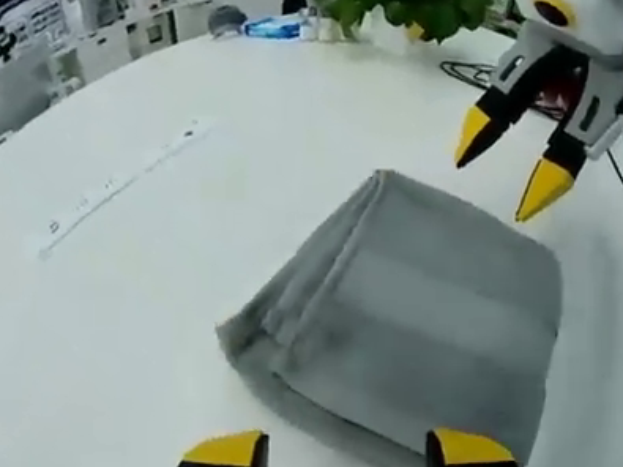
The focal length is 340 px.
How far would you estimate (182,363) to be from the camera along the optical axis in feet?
0.64

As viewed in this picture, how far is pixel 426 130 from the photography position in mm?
403

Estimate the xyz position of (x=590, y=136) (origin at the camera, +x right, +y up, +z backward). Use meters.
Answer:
(0.167, 0.069, -0.148)

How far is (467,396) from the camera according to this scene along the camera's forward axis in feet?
0.47

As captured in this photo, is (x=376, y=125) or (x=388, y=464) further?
(x=376, y=125)

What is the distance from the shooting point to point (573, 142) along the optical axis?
0.520 ft

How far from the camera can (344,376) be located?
0.538 feet

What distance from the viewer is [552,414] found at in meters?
0.16

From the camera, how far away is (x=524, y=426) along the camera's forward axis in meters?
0.12

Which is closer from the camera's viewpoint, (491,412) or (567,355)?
(491,412)

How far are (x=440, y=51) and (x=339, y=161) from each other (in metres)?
0.65

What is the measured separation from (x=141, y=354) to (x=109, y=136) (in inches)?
14.98

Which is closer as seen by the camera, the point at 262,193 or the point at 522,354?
the point at 522,354

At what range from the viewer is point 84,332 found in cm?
21.2

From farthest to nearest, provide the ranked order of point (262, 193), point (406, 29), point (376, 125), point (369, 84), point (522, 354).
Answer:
point (406, 29) > point (369, 84) > point (376, 125) > point (262, 193) > point (522, 354)

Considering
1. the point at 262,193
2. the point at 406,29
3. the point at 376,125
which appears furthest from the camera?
the point at 406,29

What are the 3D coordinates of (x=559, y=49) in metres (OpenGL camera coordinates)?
(0.158, 0.136, -0.157)

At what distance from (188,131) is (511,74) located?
0.37 metres

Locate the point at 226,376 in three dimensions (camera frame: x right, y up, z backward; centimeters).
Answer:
(-5.5, -8.6, -19.0)

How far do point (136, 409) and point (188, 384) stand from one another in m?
0.04

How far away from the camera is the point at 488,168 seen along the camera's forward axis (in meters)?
0.35

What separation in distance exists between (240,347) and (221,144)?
0.873 feet

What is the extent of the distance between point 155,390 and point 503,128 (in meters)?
0.30
